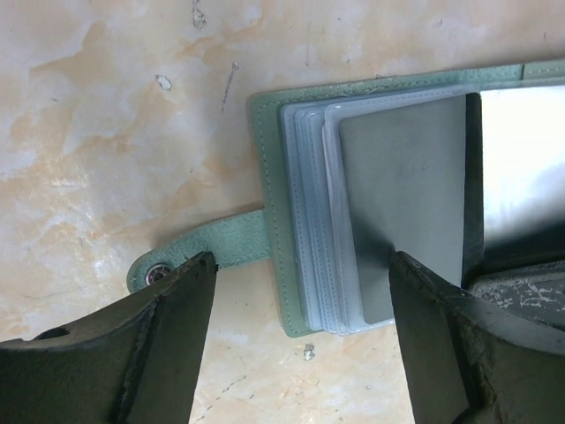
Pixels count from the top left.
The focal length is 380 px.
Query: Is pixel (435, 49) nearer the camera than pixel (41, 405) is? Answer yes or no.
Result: No
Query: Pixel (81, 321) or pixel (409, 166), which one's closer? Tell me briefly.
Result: Pixel (81, 321), it seems.
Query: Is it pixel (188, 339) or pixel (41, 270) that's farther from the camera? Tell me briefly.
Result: Pixel (41, 270) is further.
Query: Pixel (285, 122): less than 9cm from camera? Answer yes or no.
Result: No
